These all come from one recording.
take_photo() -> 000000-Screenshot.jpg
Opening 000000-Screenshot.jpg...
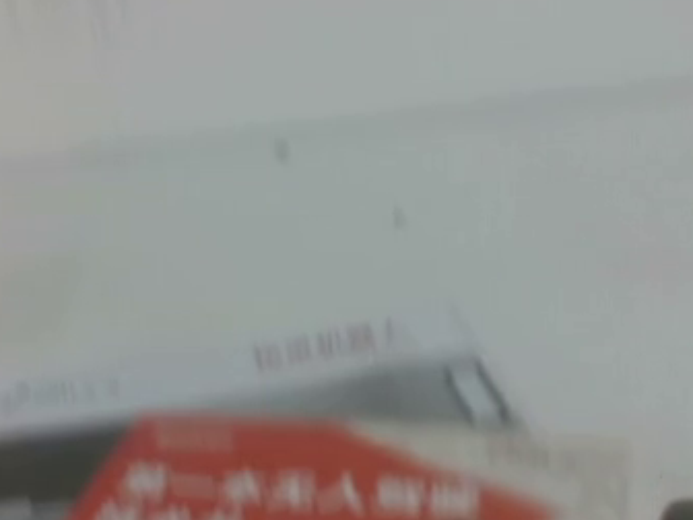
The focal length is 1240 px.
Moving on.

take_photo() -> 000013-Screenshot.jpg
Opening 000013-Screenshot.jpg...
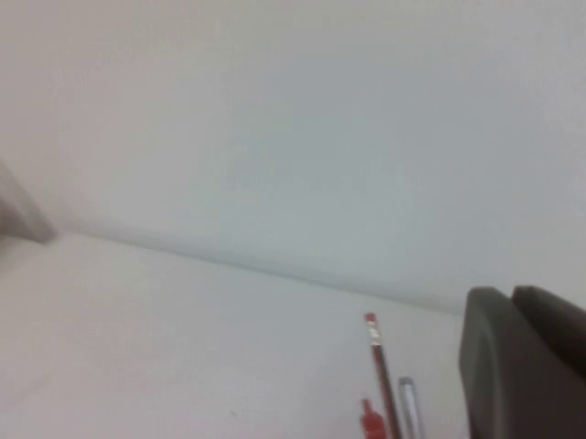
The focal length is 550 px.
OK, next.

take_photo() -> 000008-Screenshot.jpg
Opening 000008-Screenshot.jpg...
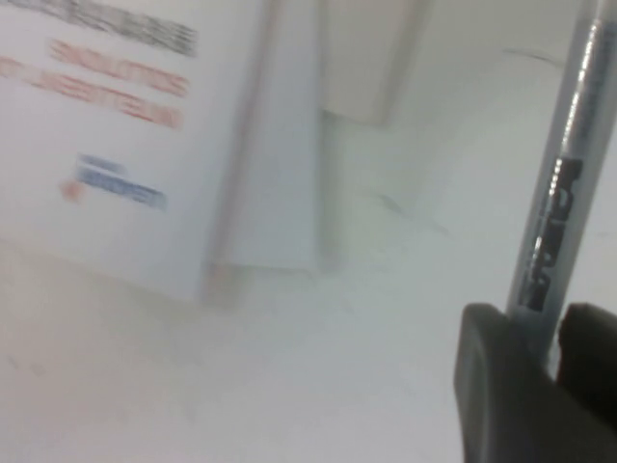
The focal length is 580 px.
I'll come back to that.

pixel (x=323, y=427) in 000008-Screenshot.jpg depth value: 23.8cm.
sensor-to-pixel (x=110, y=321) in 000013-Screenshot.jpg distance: 75.2cm.
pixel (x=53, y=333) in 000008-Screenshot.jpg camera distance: 27.2cm.
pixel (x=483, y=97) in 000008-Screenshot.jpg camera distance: 21.9cm.
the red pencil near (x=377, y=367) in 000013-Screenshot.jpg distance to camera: 57.9cm.
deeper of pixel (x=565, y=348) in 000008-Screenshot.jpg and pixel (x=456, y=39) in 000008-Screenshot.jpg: Pixel (x=456, y=39) in 000008-Screenshot.jpg.
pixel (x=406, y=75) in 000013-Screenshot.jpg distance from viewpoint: 49.4cm.
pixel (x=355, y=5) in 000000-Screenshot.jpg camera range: 76.0cm.
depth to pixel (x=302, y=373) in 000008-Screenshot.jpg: 24.0cm.
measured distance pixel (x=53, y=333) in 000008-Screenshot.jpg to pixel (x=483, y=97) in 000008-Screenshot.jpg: 21.4cm.
